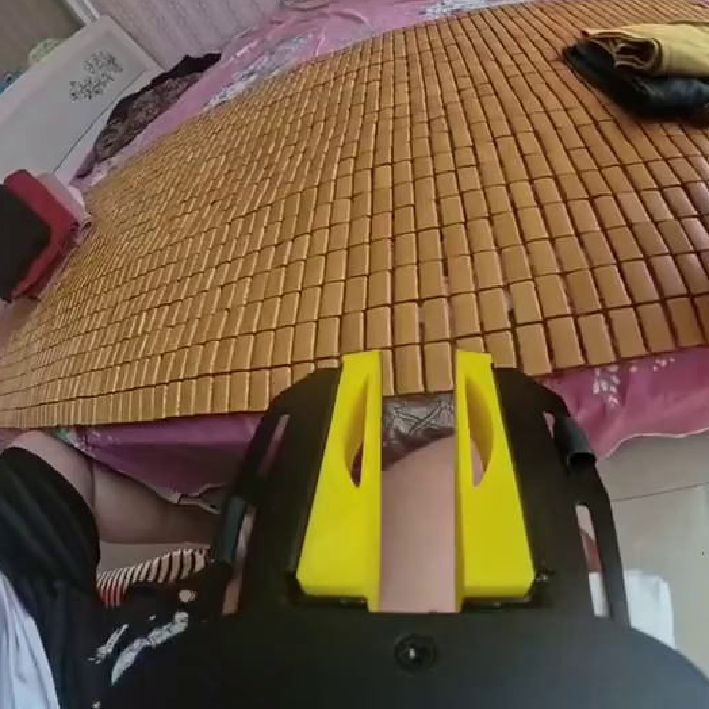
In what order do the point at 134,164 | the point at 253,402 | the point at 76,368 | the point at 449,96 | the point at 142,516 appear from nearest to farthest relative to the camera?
the point at 253,402, the point at 449,96, the point at 76,368, the point at 142,516, the point at 134,164

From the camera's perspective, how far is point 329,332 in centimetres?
31.0

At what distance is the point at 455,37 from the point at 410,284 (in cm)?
53.6

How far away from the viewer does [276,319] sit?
0.346 metres

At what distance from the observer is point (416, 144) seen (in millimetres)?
379

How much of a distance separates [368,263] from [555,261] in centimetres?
15.8

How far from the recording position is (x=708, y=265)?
7.61 inches

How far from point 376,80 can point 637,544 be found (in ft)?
2.891

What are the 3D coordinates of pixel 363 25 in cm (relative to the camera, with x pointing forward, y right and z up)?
(70.4, -1.3, 77.3)

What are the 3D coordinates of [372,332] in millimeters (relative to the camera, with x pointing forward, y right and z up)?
(293, 14, 17)

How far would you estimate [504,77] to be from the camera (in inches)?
15.28

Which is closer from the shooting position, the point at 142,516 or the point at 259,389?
the point at 259,389

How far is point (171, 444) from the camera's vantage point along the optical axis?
38.6cm

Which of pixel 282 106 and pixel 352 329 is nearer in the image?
pixel 352 329

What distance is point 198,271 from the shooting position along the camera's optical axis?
44.4 cm

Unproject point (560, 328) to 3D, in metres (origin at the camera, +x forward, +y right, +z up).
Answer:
(0.230, 0.138, 0.018)

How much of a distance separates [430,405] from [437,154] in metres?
0.261

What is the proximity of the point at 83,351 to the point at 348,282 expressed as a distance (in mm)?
450

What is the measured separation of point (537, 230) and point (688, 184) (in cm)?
15.1

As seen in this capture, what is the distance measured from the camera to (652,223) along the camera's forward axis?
0.744ft

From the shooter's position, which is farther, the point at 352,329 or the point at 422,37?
the point at 422,37

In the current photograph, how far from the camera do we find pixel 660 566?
0.445m

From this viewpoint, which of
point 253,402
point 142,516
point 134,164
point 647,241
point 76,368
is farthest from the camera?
point 134,164
